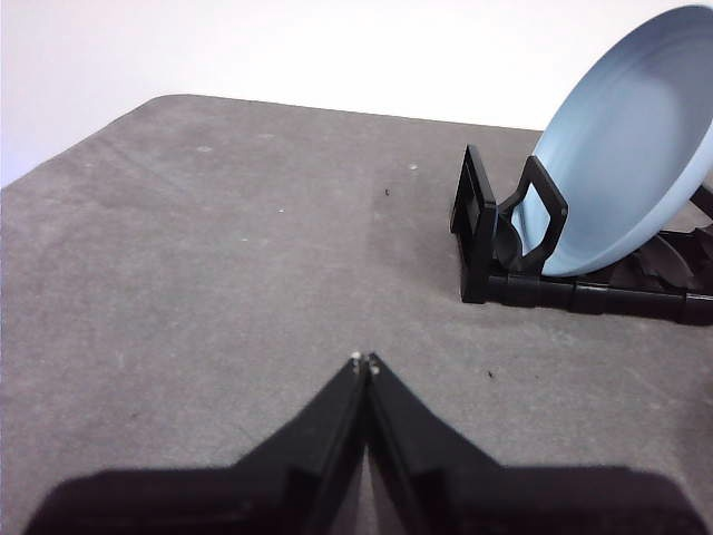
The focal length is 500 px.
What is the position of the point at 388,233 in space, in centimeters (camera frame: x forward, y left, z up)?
(43.5, -2.0, 3.0)

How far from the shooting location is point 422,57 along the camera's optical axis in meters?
0.694

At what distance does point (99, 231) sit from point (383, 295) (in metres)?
0.229

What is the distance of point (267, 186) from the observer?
1.616 feet

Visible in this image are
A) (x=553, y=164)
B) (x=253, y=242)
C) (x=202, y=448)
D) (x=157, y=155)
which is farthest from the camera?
(x=157, y=155)

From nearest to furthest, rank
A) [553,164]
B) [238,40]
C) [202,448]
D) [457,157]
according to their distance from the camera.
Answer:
[202,448] < [553,164] < [457,157] < [238,40]

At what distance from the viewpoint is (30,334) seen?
0.295 meters

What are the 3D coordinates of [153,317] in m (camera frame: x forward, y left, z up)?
(0.318, 0.133, -0.031)

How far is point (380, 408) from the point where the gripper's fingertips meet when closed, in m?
0.035

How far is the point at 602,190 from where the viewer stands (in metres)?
0.383

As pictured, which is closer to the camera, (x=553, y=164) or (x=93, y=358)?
(x=93, y=358)

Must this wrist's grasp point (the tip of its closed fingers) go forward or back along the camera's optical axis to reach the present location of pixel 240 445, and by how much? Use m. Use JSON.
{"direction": "forward", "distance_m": 0.114}

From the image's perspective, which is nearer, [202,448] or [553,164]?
[202,448]

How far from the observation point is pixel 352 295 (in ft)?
1.167

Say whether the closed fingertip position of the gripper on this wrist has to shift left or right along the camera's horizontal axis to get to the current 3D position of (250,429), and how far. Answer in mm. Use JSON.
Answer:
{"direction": "left", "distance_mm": 57}

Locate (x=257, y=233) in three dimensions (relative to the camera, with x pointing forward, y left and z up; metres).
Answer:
(0.416, 0.088, 0.029)

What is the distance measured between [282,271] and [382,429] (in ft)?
0.947

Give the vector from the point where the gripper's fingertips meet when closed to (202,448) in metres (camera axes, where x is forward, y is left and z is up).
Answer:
(0.111, 0.078, -0.060)

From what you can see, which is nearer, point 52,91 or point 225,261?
point 225,261

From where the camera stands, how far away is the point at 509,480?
55mm

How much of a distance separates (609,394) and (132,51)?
718mm

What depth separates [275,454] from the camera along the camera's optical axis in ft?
0.267

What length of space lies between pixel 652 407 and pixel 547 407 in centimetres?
6.1

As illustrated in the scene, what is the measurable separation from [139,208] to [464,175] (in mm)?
276

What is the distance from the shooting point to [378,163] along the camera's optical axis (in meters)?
0.570

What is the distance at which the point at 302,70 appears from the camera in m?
0.707
